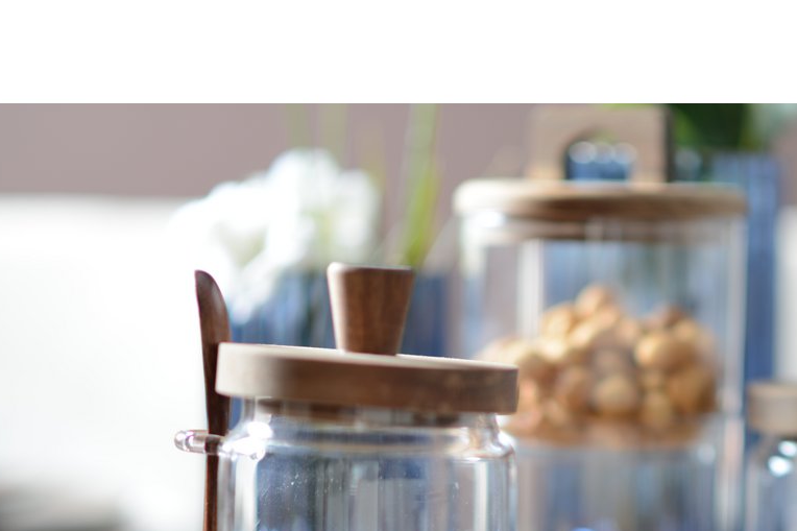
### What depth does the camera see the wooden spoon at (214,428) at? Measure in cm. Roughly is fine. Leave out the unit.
86

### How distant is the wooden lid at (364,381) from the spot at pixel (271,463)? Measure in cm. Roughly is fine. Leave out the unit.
5

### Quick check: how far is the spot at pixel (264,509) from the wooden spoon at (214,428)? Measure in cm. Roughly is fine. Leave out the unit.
4

